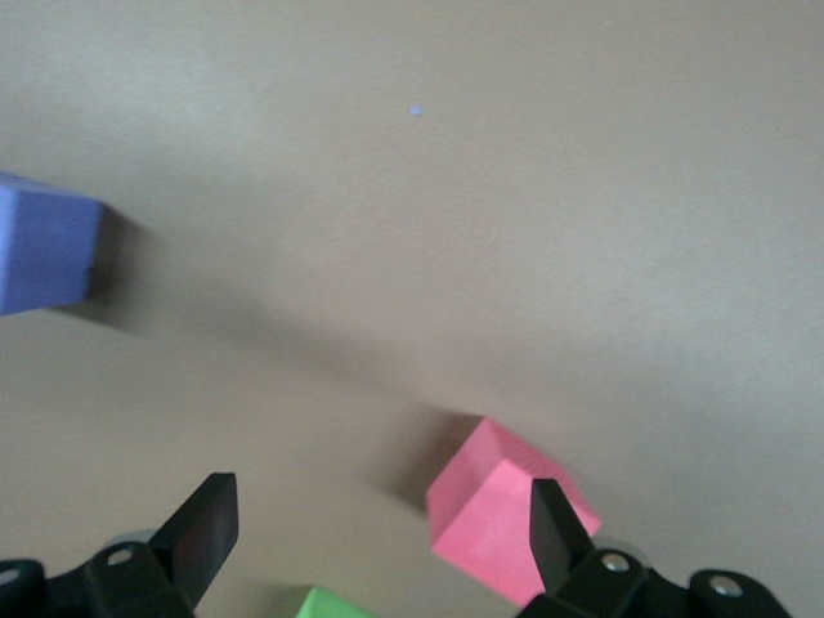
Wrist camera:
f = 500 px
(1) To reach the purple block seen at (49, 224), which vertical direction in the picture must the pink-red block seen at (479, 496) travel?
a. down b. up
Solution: b
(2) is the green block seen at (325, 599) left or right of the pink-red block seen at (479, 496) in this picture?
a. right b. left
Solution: b
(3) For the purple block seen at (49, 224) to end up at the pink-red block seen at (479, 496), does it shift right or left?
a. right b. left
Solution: a
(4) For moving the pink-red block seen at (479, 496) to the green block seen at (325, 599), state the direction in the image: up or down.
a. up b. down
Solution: b
